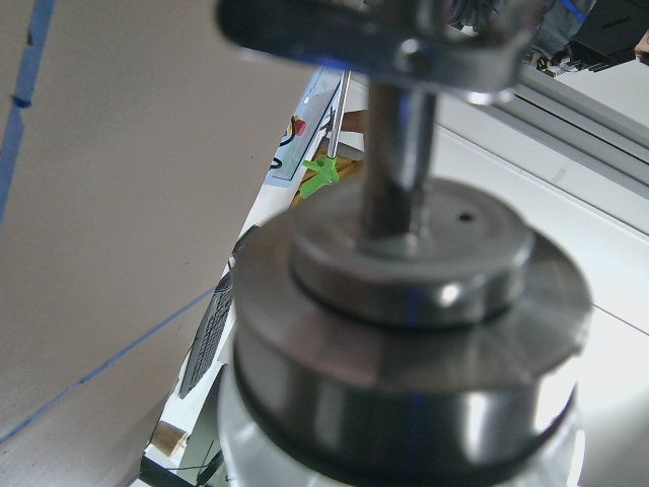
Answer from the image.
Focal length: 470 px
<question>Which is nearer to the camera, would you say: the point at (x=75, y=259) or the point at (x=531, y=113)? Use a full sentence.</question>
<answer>Between the point at (x=75, y=259) and the point at (x=531, y=113), the one more in the foreground is the point at (x=75, y=259).</answer>
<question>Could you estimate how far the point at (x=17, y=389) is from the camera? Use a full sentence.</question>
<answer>The distance between the lens and the point at (x=17, y=389) is 33.3 centimeters.</answer>
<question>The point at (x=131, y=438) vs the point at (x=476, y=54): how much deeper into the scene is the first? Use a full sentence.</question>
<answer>The point at (x=131, y=438) sits deeper in the scene than the point at (x=476, y=54), by 58.0 centimeters.</answer>
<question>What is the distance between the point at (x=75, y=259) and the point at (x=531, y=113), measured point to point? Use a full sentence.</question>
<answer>The distance from the point at (x=75, y=259) to the point at (x=531, y=113) is 47.9 centimeters.</answer>
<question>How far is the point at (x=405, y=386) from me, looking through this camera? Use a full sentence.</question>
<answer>Looking through the camera, the point at (x=405, y=386) is about 10.5 centimeters away.</answer>
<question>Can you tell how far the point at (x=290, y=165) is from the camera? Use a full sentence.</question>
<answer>From the look of it, the point at (x=290, y=165) is 98.9 centimeters from the camera.</answer>
